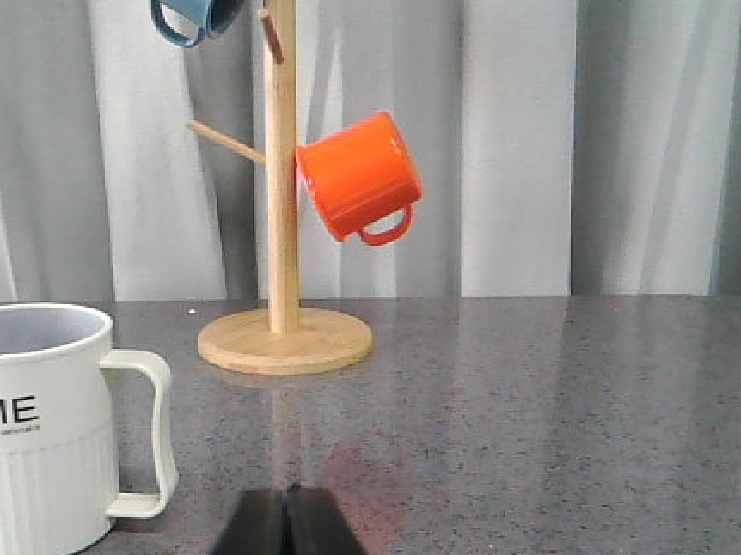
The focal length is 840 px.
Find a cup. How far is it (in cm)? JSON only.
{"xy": [14, 390], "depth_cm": 33.3}
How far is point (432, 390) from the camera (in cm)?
54.8
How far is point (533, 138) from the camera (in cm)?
70.1
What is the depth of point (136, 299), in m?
0.79
